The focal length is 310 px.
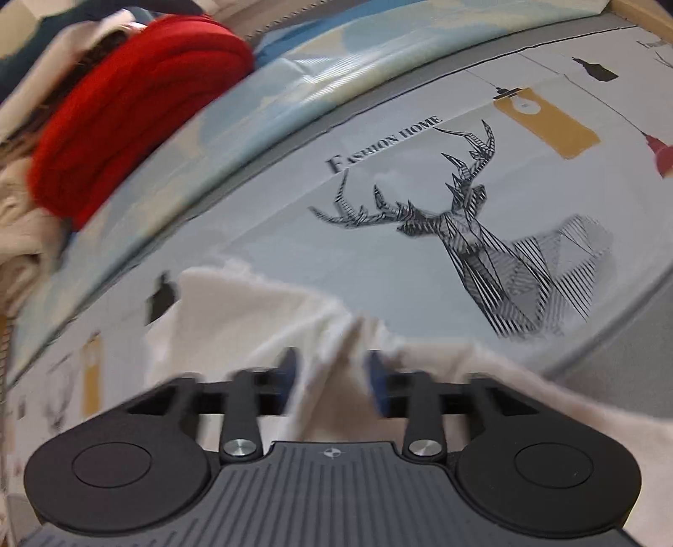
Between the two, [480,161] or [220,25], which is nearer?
[480,161]

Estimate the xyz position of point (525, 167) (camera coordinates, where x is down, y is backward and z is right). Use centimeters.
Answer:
(-9.7, -21.9, 16.4)

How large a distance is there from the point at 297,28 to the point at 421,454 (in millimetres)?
871

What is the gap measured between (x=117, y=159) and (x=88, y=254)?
0.215 meters

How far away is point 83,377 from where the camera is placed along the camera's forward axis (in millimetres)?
337

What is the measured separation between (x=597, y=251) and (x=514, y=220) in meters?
0.071

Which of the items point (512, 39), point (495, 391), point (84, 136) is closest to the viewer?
point (495, 391)

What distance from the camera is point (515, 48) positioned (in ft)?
0.975

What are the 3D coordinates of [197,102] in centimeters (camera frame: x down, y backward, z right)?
(-36.2, -51.8, -27.2)

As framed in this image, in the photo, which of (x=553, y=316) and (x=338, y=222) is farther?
(x=338, y=222)

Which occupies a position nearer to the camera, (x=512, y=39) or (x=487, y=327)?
(x=487, y=327)

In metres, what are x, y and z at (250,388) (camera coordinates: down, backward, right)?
(0.030, -0.083, -0.023)

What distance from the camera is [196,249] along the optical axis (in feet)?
1.115

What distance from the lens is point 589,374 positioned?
13.7 cm

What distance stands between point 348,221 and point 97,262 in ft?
1.562

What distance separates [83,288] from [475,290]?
0.594m

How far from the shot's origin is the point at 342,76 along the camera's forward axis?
379 mm

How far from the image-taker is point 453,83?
11.99 inches

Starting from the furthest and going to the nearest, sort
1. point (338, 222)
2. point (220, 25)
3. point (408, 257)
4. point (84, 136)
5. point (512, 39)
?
1. point (220, 25)
2. point (84, 136)
3. point (512, 39)
4. point (338, 222)
5. point (408, 257)

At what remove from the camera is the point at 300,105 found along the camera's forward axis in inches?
14.87

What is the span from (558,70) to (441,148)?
232 mm

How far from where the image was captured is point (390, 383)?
3.68 inches

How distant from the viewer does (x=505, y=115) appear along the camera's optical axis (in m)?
0.252
